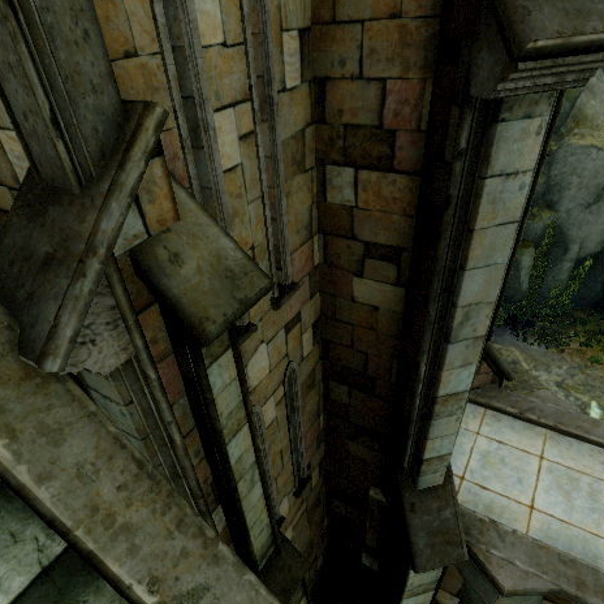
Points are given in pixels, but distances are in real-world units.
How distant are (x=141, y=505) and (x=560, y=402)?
10.2m

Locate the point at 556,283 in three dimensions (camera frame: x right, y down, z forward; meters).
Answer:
(12.71, -0.83, 21.52)

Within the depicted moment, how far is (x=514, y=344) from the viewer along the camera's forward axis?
21.0m

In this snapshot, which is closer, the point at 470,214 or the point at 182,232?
the point at 182,232

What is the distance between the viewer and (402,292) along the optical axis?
17.9 feet

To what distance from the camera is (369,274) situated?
5.58 m

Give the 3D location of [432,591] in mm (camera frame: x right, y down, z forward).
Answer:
(2678, 5959, 8121)

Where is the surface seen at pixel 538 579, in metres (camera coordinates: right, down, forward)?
(3.91, 4.62, 6.64)

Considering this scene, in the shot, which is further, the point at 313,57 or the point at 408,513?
the point at 408,513

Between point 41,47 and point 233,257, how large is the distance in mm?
1559

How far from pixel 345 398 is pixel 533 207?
18.2m

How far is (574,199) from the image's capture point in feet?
65.2

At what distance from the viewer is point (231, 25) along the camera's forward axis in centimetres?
348

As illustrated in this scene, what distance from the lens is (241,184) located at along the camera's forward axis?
13.3 ft

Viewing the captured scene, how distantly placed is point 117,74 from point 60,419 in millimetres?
2163

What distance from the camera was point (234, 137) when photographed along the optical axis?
12.5ft

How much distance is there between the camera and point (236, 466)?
4222mm

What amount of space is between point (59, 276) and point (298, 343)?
3.95 metres

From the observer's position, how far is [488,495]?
26.6 feet

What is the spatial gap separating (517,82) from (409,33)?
126cm

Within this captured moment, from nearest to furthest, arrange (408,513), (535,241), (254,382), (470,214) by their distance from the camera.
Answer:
(470,214)
(254,382)
(408,513)
(535,241)

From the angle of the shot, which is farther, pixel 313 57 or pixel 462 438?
pixel 462 438

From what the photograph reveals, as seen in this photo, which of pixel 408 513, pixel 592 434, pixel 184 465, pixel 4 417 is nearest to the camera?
pixel 4 417
